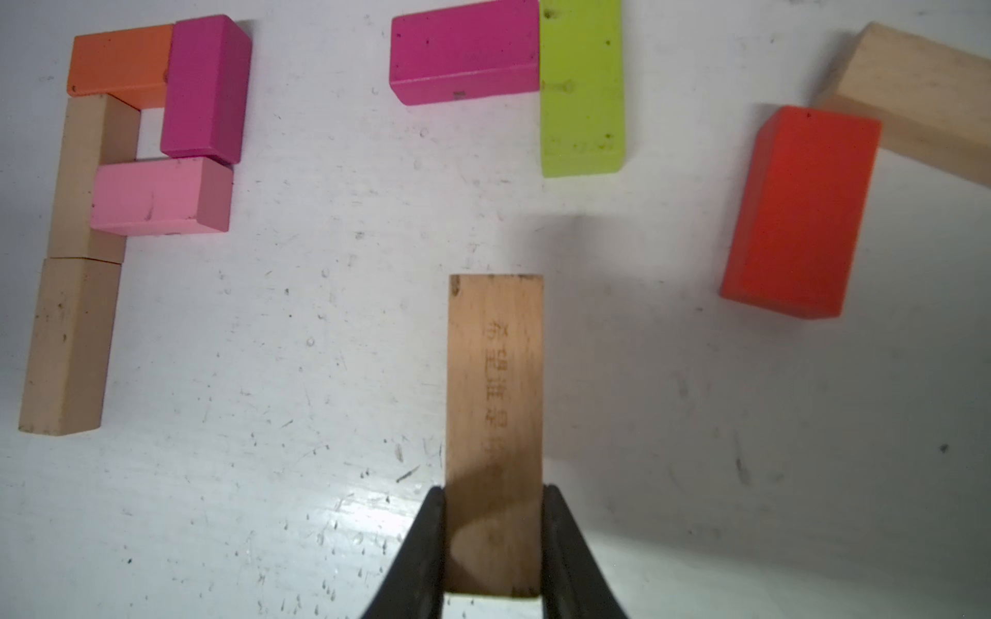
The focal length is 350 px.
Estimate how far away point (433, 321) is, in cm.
14.3
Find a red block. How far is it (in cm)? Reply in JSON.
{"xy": [817, 149], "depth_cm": 11.2}
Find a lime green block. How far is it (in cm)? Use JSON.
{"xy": [583, 117], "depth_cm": 12.5}
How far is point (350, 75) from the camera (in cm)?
16.0
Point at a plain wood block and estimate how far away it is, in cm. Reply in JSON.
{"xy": [493, 473], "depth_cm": 8.6}
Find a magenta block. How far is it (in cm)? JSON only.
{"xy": [211, 46], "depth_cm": 15.7}
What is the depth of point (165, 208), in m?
0.15
